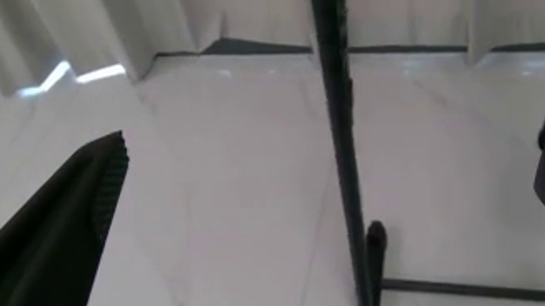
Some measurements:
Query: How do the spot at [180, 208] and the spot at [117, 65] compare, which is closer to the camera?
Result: Pretty sure it's the spot at [180, 208].
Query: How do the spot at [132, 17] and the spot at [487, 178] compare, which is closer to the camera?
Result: Pretty sure it's the spot at [487, 178].
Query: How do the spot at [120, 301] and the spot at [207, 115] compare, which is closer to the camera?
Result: Pretty sure it's the spot at [120, 301].
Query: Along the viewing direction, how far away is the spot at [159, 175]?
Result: It's about 4.2 feet away.
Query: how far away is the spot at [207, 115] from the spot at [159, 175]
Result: That's roughly 0.7 feet.
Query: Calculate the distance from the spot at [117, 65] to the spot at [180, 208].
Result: They're about 2.0 feet apart.
